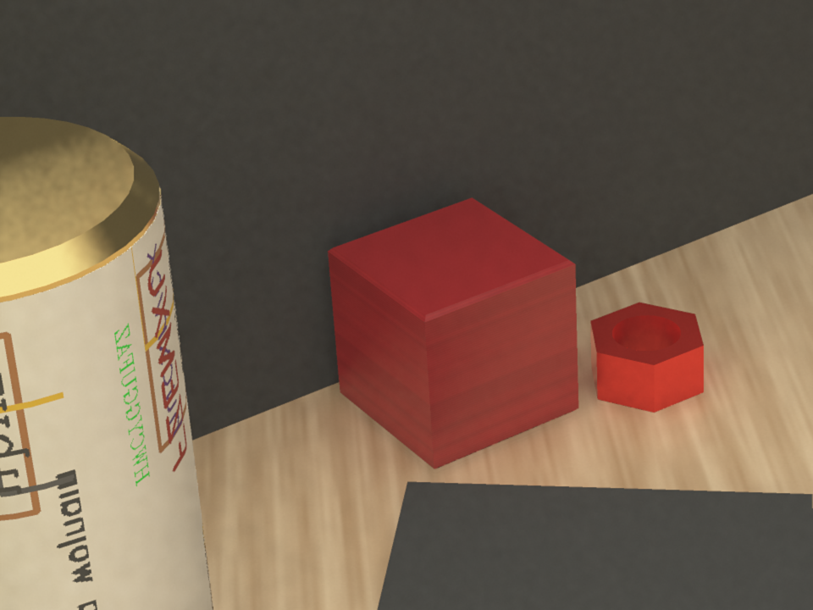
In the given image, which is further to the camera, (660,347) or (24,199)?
(660,347)

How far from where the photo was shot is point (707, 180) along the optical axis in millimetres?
615

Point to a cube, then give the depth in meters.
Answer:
(455, 330), 0.519 meters

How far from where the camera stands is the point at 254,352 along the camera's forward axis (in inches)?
21.71

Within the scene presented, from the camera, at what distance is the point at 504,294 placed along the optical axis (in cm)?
52.3

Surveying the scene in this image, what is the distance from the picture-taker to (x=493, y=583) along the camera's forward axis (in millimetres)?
492

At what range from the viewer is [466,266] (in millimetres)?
532

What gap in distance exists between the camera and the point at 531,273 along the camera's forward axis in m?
0.527

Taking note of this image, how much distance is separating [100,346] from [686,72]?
24.7cm

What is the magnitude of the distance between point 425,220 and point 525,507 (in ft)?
0.256

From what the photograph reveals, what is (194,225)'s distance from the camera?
1.728 ft

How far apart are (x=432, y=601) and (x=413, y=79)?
0.425 feet

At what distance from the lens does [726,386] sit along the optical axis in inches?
21.98

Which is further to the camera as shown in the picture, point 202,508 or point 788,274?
point 788,274

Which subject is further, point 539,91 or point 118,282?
point 539,91

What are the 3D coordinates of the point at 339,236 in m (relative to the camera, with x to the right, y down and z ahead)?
(-0.016, -0.016, 0.552)

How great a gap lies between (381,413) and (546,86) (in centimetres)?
9.2

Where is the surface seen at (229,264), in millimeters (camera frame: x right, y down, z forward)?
(-41, -9, 537)
